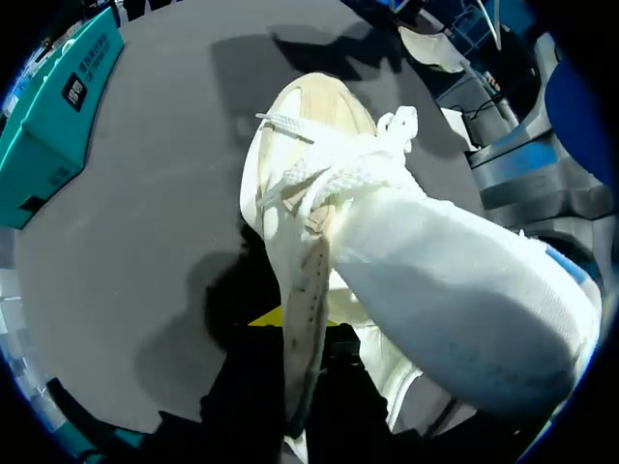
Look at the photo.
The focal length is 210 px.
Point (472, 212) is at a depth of 256 millimeters.
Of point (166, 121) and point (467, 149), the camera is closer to point (166, 121).
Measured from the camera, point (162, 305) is 158 millimeters away.
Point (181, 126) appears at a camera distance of 182 millimeters.
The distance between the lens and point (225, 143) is 191 millimeters.
